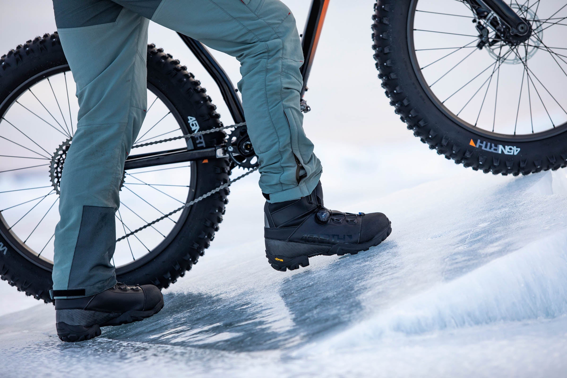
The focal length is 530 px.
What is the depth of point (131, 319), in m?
1.260
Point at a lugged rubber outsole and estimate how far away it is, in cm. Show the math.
Location: (317, 251)
Edge pixels: (268, 261), (390, 233)
Span in the image = sqrt((390 - 268)**2 + (261 - 233)**2) = 125 px
Actual span ~ 31.1 cm
Distance from the camera = focal length * actual span / span in the image = 530 * 31.1 / 125 = 131.9 cm
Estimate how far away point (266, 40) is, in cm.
119.2
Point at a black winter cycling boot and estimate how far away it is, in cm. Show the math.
Location: (317, 230)
Edge pixels: (265, 234), (390, 227)
Span in the image = sqrt((390 - 265)**2 + (234 - 227)**2) = 125 px
Actual span ~ 30.9 cm
Distance from the camera = focal length * actual span / span in the image = 530 * 30.9 / 125 = 131.0 cm
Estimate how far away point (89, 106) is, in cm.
121.7
